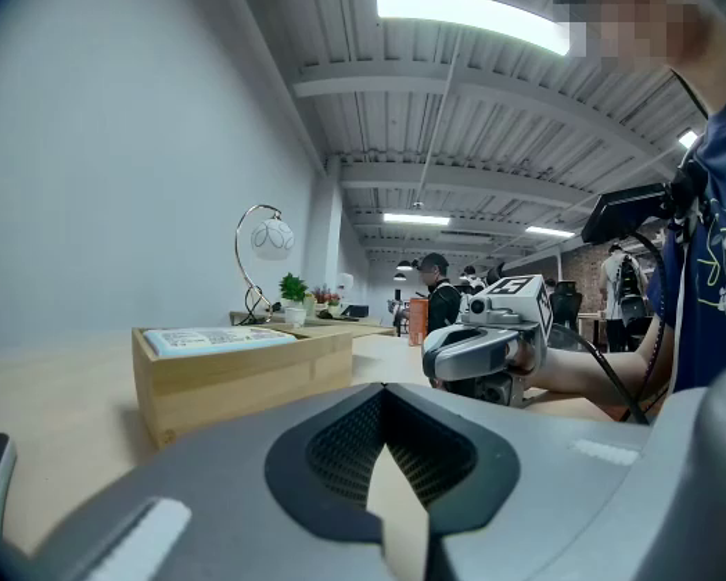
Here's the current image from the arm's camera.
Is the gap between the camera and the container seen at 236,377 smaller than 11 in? yep
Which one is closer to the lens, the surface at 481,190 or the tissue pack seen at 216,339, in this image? tissue pack seen at 216,339
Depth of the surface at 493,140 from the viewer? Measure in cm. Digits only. 198.9
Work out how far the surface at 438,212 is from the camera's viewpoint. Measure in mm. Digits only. 4038
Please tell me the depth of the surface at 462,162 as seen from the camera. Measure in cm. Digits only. 254.7
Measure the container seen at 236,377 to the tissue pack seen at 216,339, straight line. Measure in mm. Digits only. 46
